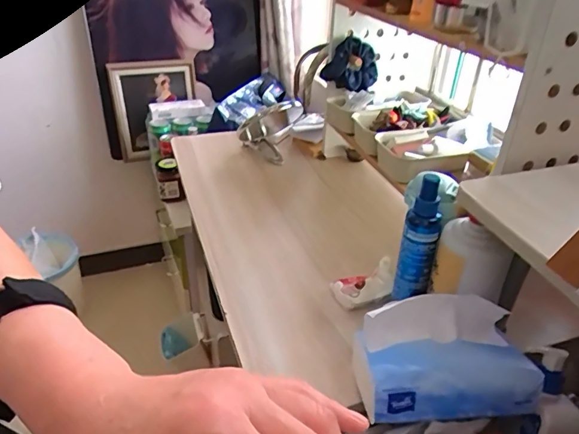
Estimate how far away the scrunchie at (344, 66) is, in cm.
92.6
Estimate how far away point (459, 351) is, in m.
0.421
